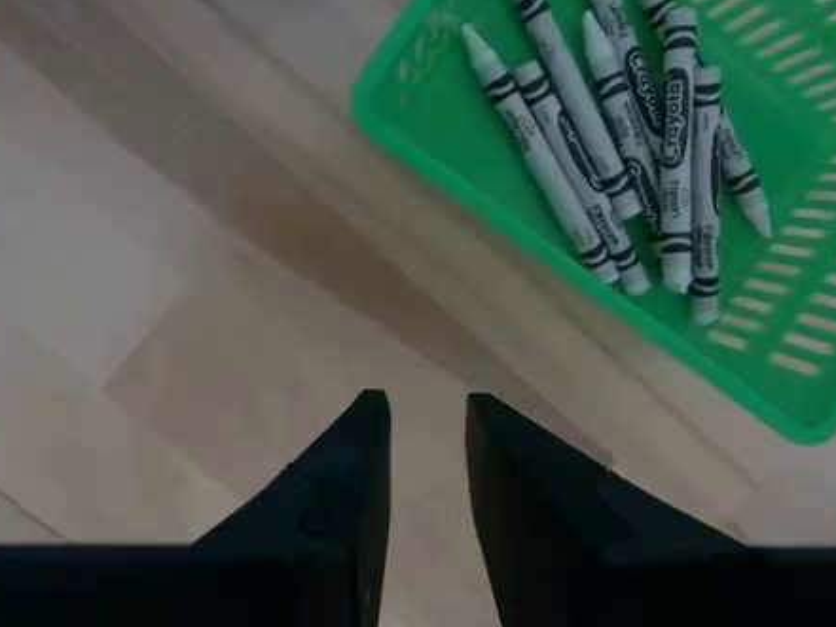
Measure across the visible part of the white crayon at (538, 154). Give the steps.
Physical size ~ 9.1 cm
Opposite edges: (465, 25), (610, 280)
Size in the image = sqrt((610 - 465)**2 + (280 - 25)**2) = 293 px
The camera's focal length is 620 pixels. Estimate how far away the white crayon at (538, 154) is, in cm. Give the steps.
Depth = focal length * physical size / size in the image = 620 * 9.1 / 293 = 19.3 cm
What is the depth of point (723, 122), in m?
0.195
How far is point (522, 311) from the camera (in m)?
0.209
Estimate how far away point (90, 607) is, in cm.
3.6
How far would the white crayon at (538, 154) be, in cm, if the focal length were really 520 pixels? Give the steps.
Depth = focal length * physical size / size in the image = 520 * 9.1 / 293 = 16.2 cm
